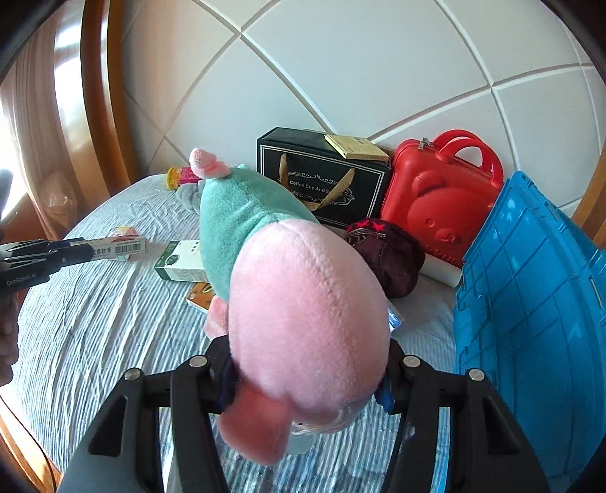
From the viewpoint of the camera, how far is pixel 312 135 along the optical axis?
477mm

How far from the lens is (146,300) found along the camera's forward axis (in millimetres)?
365

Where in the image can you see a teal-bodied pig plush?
(303, 303)

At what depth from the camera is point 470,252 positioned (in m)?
0.34

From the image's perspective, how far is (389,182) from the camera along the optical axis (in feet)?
1.40

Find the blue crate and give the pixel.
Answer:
(530, 284)

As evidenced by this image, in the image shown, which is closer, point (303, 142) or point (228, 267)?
point (228, 267)

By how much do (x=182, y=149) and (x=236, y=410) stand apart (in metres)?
0.79

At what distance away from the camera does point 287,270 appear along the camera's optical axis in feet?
0.27

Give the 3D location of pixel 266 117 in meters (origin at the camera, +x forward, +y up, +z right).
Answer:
(0.514, 0.354, -0.092)

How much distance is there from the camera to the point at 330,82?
415 mm

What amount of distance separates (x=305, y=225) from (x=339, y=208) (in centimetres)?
42.4

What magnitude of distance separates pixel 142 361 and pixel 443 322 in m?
0.56

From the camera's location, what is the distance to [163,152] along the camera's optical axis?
0.66m

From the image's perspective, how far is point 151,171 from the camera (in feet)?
2.41

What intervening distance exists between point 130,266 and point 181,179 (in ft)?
0.93

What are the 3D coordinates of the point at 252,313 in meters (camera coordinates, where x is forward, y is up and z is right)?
(0.086, -0.021, -0.019)

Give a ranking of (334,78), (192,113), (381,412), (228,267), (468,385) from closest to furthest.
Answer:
(468,385)
(228,267)
(381,412)
(334,78)
(192,113)

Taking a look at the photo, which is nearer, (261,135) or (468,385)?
(468,385)
